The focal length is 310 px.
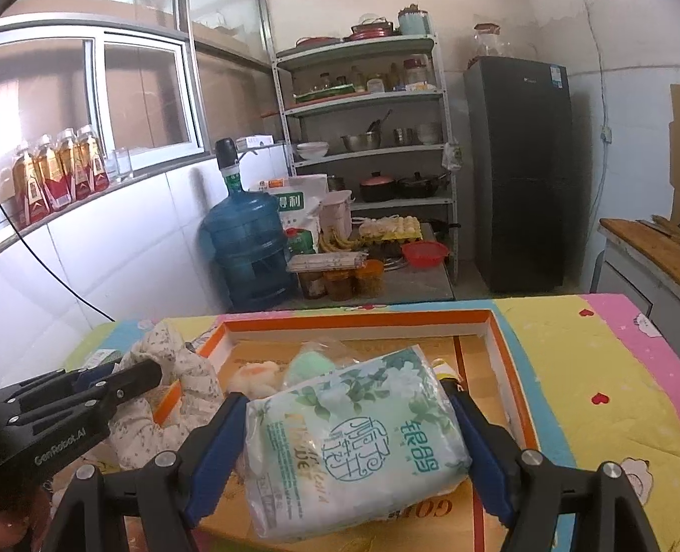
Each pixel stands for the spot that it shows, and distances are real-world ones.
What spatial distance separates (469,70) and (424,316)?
1921 millimetres

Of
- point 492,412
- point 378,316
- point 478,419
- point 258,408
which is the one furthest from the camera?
point 378,316

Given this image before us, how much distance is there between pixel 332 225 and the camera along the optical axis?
1.432m

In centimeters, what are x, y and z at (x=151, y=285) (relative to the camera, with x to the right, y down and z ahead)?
(-52.3, 1.1, 73.5)

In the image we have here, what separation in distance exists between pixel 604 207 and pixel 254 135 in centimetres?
221.2

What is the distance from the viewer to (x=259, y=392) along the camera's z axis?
213 mm

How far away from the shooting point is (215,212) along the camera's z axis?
3.117 feet

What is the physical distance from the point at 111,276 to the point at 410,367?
76.2 centimetres

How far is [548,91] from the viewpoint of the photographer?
1172 millimetres

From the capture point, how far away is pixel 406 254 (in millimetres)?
1162

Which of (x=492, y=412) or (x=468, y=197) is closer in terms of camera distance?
(x=492, y=412)

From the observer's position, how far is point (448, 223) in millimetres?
1917

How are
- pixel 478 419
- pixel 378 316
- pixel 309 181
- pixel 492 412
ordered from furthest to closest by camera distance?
pixel 309 181 → pixel 378 316 → pixel 492 412 → pixel 478 419

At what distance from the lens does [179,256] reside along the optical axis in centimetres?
86.2

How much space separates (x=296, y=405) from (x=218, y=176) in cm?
118.7

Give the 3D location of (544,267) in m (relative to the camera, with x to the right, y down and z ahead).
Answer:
(1.304, -0.091, 1.656)

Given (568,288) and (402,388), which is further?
(568,288)

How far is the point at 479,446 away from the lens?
7.3 centimetres

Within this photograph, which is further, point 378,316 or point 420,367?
point 378,316

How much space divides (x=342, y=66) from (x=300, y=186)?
4.007ft

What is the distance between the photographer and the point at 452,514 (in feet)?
0.446

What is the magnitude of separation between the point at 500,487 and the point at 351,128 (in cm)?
223.2

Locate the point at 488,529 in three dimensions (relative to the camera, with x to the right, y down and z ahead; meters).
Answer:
(0.089, 0.148, 0.119)
